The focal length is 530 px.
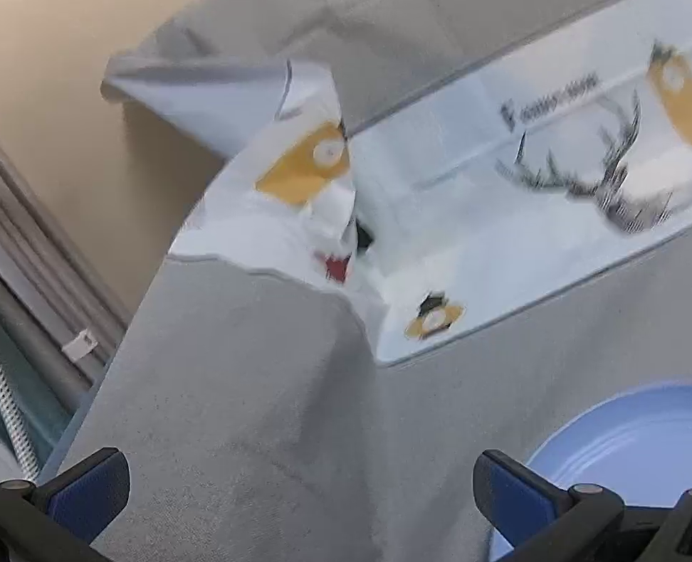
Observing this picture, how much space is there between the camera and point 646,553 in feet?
0.216

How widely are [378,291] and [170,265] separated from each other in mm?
248

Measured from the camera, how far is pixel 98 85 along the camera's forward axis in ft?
2.437

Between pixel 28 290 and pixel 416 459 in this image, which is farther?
pixel 28 290

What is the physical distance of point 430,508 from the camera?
320mm

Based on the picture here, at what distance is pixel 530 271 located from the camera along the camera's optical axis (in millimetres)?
496

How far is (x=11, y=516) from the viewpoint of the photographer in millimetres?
72

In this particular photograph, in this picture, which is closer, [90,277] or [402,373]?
[402,373]

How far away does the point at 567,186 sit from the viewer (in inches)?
21.63

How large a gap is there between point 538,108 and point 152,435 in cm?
50.1

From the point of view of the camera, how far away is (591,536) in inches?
2.93

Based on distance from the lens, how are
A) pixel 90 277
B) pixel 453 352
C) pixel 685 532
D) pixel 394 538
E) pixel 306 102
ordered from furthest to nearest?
pixel 90 277, pixel 306 102, pixel 453 352, pixel 394 538, pixel 685 532

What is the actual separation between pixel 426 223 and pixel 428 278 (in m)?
0.063

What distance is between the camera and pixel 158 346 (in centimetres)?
33.7

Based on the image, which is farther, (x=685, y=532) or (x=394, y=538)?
(x=394, y=538)

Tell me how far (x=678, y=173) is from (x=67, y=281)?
90.5 cm

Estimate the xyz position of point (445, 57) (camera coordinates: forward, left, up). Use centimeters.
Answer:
(53.6, -11.1, 24.4)

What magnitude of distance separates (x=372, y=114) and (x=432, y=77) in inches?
3.09

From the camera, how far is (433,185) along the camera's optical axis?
1.897ft

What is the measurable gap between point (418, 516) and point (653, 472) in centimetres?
15.4

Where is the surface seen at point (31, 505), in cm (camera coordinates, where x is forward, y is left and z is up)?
(7.7, 5.7, -4.0)

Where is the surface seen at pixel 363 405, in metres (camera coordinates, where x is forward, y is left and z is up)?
(0.400, -0.014, -0.096)

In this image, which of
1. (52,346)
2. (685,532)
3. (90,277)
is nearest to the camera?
(685,532)
